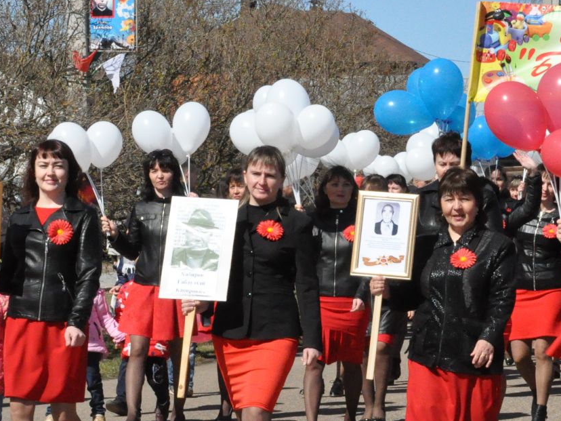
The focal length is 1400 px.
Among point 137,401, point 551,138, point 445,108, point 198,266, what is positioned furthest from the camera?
point 445,108

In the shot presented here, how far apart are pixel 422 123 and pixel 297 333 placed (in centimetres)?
676

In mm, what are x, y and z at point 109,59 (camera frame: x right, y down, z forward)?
(-2473, -2197, 20779)

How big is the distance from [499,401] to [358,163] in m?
8.05

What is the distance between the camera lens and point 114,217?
1976cm

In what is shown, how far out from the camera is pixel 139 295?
10.6 meters

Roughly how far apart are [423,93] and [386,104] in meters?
0.55

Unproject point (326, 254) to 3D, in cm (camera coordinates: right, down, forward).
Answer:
(34, 33, 1036)

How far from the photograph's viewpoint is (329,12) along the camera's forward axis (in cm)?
3147

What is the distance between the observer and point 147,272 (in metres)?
10.4

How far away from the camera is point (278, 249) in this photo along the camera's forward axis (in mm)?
7158

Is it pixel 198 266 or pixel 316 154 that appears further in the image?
pixel 316 154

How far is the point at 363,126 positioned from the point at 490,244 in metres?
21.8

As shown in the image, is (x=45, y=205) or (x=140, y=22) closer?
(x=45, y=205)

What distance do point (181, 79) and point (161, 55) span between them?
81cm

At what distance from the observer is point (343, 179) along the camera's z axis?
10.2 m

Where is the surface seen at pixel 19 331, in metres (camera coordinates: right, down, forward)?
(-1.33, 0.62, 7.32)

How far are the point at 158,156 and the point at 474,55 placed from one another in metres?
2.54

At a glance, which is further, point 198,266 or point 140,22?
point 140,22

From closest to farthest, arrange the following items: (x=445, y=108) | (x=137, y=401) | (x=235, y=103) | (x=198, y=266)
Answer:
1. (x=198, y=266)
2. (x=137, y=401)
3. (x=445, y=108)
4. (x=235, y=103)

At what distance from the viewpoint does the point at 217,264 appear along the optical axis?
7094 millimetres

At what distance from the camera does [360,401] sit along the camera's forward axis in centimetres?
1277

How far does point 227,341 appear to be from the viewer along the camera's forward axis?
279 inches
